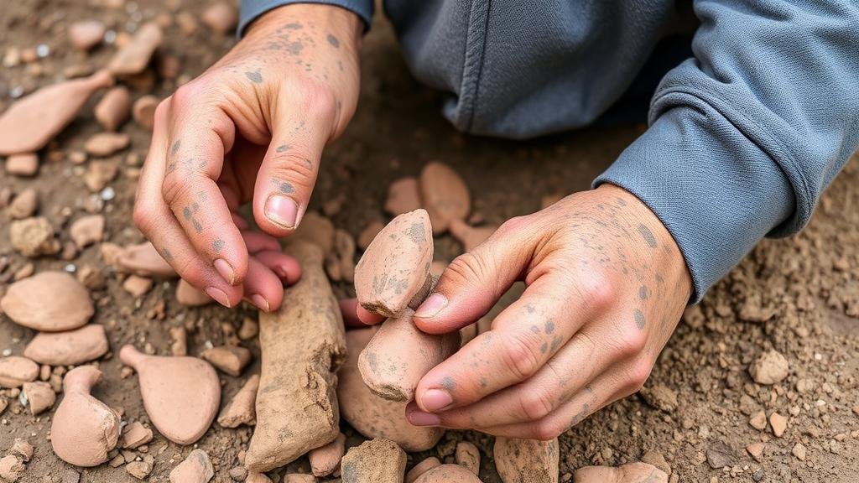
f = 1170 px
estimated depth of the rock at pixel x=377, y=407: 712 millimeters
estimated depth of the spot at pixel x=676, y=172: 690 millimeters
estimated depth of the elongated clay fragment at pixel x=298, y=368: 711 millimeters
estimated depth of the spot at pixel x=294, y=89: 726 millimeters
